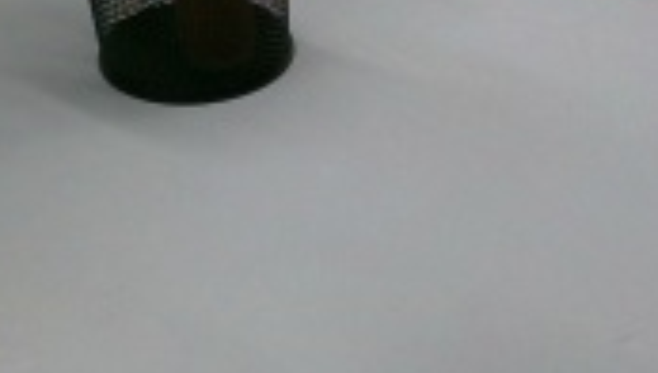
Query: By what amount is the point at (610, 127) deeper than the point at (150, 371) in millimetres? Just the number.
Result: 95
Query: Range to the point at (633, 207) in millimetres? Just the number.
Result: 277
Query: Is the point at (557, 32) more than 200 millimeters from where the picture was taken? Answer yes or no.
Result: yes
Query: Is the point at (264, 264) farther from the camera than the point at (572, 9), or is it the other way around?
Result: point at (572, 9)
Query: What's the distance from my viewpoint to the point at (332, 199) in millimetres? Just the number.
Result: 277
